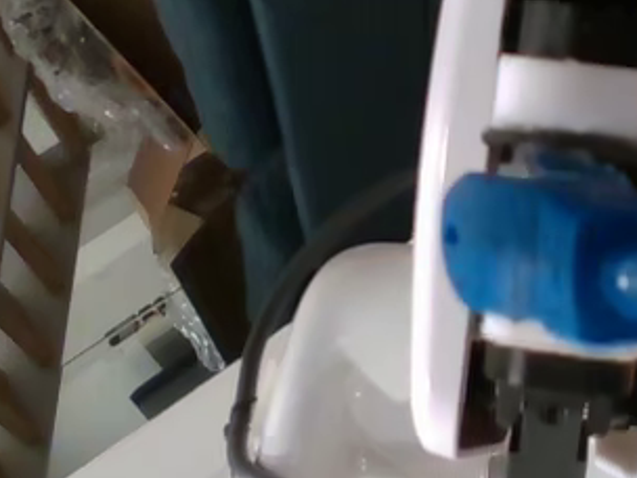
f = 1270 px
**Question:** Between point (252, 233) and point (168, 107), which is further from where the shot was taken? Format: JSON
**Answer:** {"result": "point (168, 107)"}

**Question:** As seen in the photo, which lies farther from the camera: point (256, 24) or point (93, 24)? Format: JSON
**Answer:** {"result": "point (93, 24)"}

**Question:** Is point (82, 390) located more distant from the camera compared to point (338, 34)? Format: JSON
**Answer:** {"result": true}

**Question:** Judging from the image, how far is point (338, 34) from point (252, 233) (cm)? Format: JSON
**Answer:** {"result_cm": 63}

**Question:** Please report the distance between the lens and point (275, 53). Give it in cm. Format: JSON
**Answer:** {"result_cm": 217}

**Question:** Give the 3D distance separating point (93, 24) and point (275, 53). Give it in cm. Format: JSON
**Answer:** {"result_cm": 121}

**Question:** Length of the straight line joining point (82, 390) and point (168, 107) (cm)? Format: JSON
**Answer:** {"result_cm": 269}

